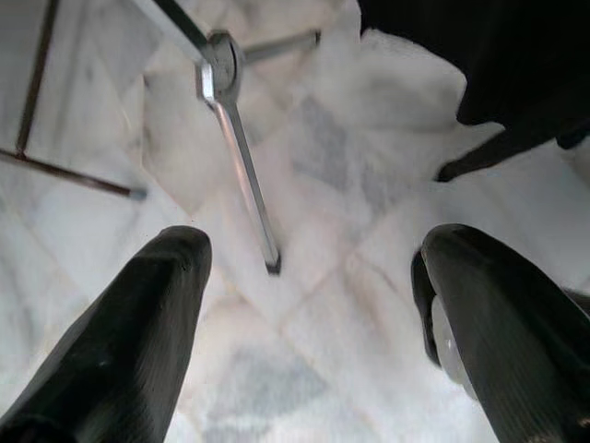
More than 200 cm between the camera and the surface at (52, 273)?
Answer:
Nope.
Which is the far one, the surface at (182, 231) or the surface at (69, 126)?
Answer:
The surface at (69, 126).
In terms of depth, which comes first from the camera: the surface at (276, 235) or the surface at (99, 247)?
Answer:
The surface at (276, 235).
